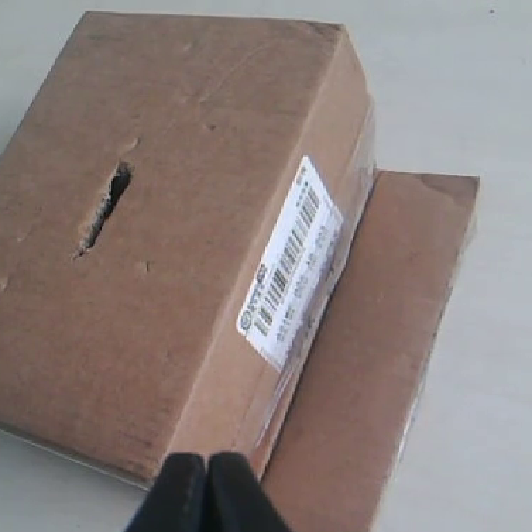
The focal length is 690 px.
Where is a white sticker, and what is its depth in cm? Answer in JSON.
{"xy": [289, 268], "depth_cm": 27.3}
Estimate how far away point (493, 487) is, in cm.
29.2
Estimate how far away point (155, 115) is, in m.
0.29
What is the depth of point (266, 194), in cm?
25.7
